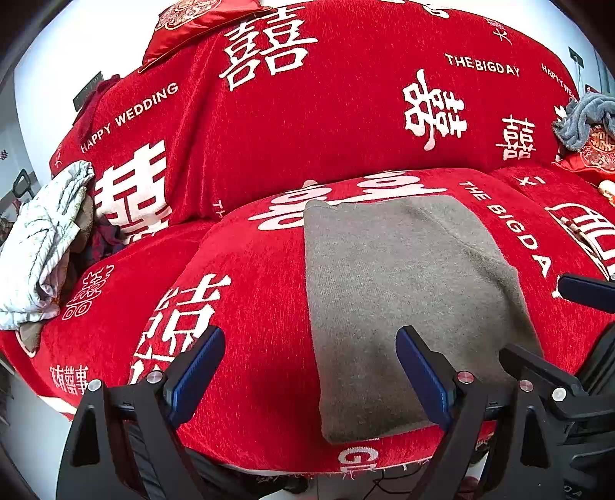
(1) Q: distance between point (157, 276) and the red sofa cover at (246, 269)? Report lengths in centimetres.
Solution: Around 23.4 centimetres
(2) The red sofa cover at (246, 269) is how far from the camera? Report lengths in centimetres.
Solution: Around 32.4 centimetres
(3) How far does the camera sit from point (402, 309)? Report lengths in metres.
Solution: Around 0.172 metres
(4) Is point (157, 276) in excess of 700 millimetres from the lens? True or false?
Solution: False
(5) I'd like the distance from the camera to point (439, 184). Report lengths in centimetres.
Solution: Around 42.3 centimetres
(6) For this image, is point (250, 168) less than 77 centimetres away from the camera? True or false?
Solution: True
